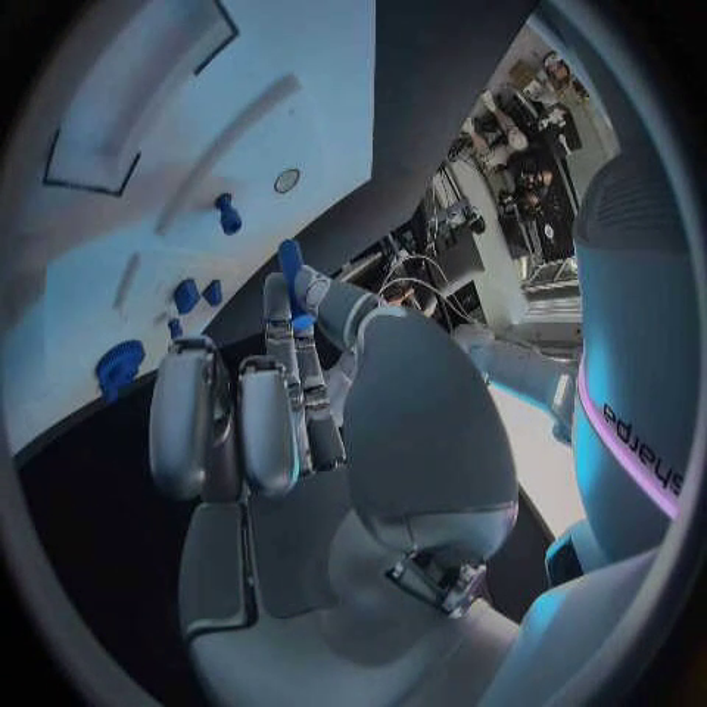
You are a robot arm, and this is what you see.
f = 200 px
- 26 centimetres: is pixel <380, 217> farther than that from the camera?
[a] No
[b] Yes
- [b] Yes
